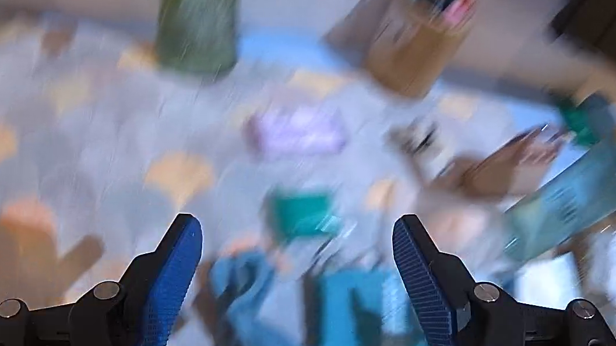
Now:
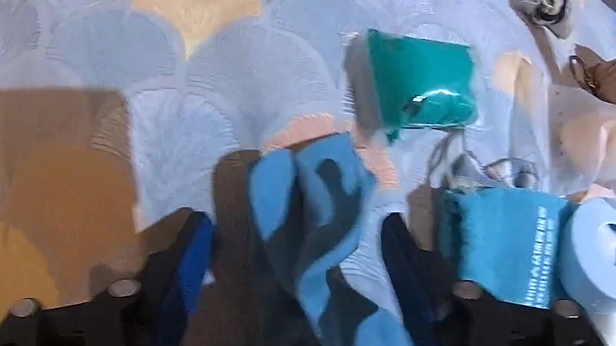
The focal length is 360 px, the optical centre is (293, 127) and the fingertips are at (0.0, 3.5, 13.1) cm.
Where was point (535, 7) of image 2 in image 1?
[404, 143]
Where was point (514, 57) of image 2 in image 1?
[384, 183]
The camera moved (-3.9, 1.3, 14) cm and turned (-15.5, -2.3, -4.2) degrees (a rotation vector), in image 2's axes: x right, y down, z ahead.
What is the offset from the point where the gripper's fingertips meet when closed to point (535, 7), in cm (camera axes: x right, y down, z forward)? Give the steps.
In image 1: (404, 143)
Lens distortion: too large to triangulate
Depth ≈ 19.6 cm
Right of the camera ≈ 16.6 cm
Down from the camera ≈ -8.2 cm
Offset = (right, down, depth) − fingertips = (16.6, -8.2, 19.6) − (0.0, 3.5, 13.1) = (16.6, -11.7, 6.5) cm
Would the fingertips close on that exact spot? no
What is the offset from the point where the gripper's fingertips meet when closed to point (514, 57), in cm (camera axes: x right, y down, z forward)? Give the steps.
In image 1: (384, 183)
Lens distortion: too large to triangulate
Depth ≈ 19.0 cm
Right of the camera ≈ 13.7 cm
Down from the camera ≈ -4.3 cm
Offset = (right, down, depth) − fingertips = (13.7, -4.3, 19.0) − (0.0, 3.5, 13.1) = (13.7, -7.8, 5.9) cm
Would the fingertips close on that exact spot? no
